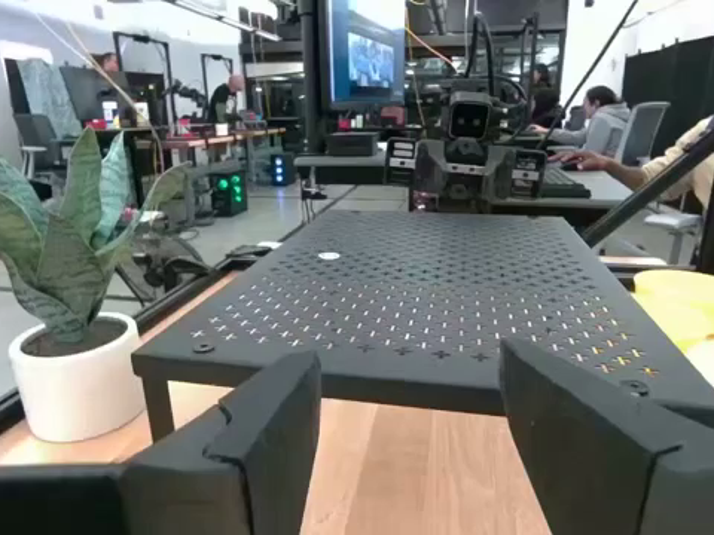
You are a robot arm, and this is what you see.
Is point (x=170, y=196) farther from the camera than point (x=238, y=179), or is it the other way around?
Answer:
point (x=238, y=179)
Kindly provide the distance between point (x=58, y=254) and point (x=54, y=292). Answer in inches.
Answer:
around 1.4 in
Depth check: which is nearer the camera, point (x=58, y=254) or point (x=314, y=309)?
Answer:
point (x=314, y=309)
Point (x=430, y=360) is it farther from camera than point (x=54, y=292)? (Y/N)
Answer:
N
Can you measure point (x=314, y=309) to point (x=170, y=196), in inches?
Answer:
around 7.7 in
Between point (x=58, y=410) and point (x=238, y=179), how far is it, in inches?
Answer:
around 146.5 in
